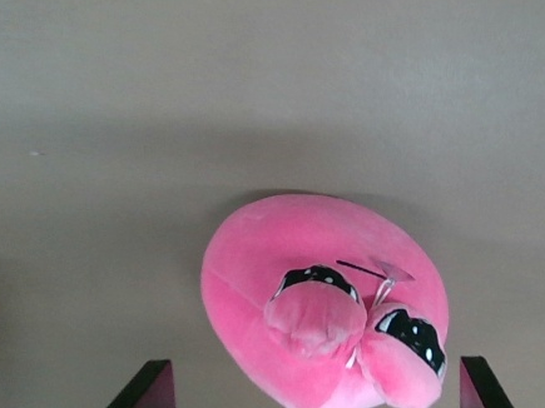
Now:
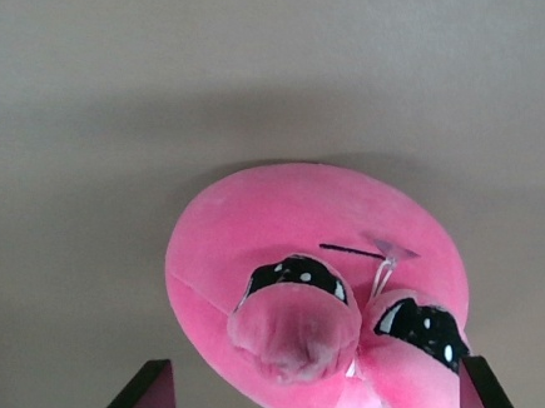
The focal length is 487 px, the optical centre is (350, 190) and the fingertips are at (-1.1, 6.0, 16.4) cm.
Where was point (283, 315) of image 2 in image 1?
[312, 303]
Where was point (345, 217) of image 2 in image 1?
[358, 242]
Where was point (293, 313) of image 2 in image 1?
[320, 303]
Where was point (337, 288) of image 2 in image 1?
[351, 292]
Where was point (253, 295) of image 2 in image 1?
[288, 288]
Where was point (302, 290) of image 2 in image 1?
[327, 288]
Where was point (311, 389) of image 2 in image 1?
[316, 375]
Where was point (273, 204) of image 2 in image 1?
[303, 225]
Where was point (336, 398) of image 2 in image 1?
[334, 385]
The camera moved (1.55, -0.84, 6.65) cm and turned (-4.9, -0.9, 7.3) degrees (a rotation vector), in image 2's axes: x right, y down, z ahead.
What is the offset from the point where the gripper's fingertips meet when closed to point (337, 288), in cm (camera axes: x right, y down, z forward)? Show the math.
Match in image 1: (351, 292)
Lens distortion: small
With the camera's turn undone = (351, 292) rotated by (4.9, 0.9, -7.3) degrees = (369, 248)
Disparity in y = 248 - 288 = -40 px
Pixels from centre = 248 - 190 = 58 px
Depth = (focal length * move down - pixels from centre * move ahead) / disparity = (487 * (-0.84) - 58 * 6.65) / (-40) = (-409.08 - 385.7) / (-40) = -794.78 / (-40) = 19.9 cm
Right of the camera = (x - centre x) * depth / focal length = (337 - 350) * 19.9 / 487 = -0.5 cm
Down from the camera = (y - centre y) * depth / focal length = (288 - 190) * 19.9 / 487 = 4.0 cm
Offset = (right, down, depth) - fingertips = (-0.5, 4.0, 19.9) - (-1.1, 6.0, 16.4) = (0.6, -2.0, 3.5) cm
Between the fingers? no
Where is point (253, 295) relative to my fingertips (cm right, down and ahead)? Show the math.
Match in image 1: (288, 288)
Lens distortion: small
With the camera's turn undone = (288, 288) rotated by (4.9, 0.9, -7.3) degrees = (307, 252)
Disparity in x = 307 - 253 = 54 px
Pixels from centre = 307 - 350 = -43 px
Depth = (focal length * move right - pixels from centre * move ahead) / disparity = (487 * 1.55 - (-43) * 6.65) / 54 = (754.85 - (-285.95)) / 54 = 1040.8 / 54 = 19.3 cm
Right of the camera = (x - centre x) * depth / focal length = (253 - 350) * 19.3 / 487 = -3.8 cm
Down from the camera = (y - centre y) * depth / focal length = (295 - 190) * 19.3 / 487 = 4.2 cm
Offset = (right, down, depth) - fingertips = (-3.8, 4.2, 19.3) - (-1.1, 6.0, 16.4) = (-2.7, -1.8, 2.9) cm
Between the fingers? no
